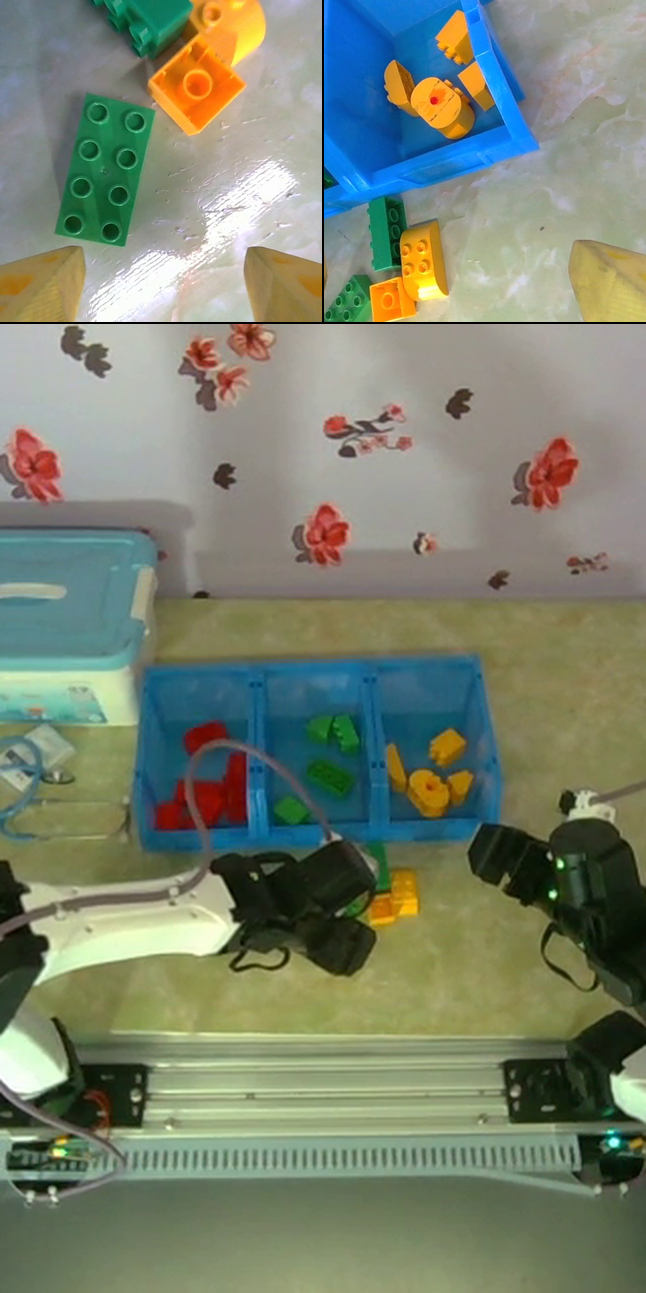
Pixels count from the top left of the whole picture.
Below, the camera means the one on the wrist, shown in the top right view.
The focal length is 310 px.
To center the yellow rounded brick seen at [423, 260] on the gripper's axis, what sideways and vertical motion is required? Left: 1.6 centimetres, then down: 12.7 centimetres
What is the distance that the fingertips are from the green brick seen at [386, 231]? 19.0 centimetres
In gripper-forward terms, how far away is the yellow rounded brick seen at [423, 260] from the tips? 11.9 centimetres
